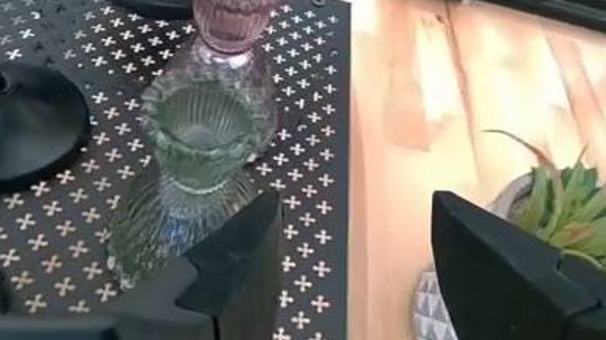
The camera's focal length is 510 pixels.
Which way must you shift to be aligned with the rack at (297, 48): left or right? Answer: The answer is left.
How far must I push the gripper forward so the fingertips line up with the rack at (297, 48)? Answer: About 8.5 in along the axis.
